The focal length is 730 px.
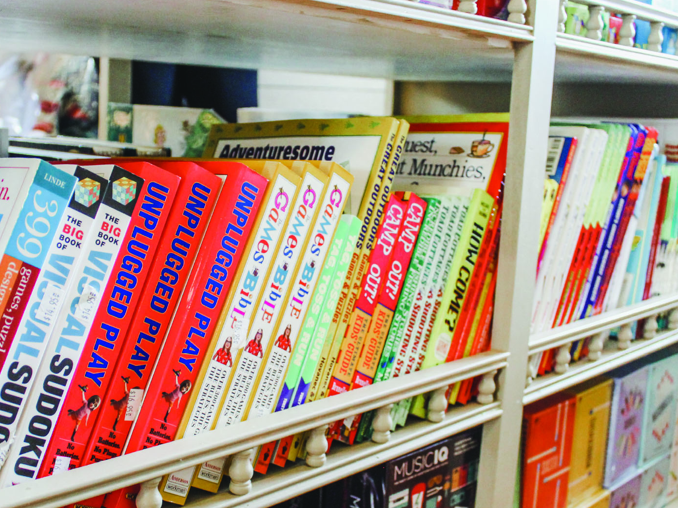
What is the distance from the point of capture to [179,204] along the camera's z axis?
0.62 meters

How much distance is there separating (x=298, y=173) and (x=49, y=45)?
69cm

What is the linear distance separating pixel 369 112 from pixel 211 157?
142cm

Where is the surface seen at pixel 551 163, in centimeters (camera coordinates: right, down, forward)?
(30, -13, 105)

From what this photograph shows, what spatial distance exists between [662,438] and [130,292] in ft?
4.21

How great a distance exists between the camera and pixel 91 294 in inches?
22.5

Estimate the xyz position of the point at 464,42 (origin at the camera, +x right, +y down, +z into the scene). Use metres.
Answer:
(0.14, -0.24, 0.83)

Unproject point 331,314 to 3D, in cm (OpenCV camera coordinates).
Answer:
(-1, 6, 76)

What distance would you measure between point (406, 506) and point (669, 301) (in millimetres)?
697

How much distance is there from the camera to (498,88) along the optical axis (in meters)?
1.57

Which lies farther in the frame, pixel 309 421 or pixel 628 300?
pixel 628 300

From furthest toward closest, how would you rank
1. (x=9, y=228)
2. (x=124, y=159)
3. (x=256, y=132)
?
(x=256, y=132) → (x=124, y=159) → (x=9, y=228)

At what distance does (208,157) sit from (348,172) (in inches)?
14.2

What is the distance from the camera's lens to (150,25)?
0.79m

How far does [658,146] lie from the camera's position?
1.40 m

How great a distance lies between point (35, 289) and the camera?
1.76 ft

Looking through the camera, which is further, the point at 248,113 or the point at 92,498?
the point at 248,113

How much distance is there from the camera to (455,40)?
2.68 ft

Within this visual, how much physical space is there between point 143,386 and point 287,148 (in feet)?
1.40

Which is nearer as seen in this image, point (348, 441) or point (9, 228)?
point (9, 228)

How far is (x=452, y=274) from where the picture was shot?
89cm

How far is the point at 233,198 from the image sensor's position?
2.11 feet

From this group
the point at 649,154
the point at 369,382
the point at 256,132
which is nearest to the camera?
the point at 369,382
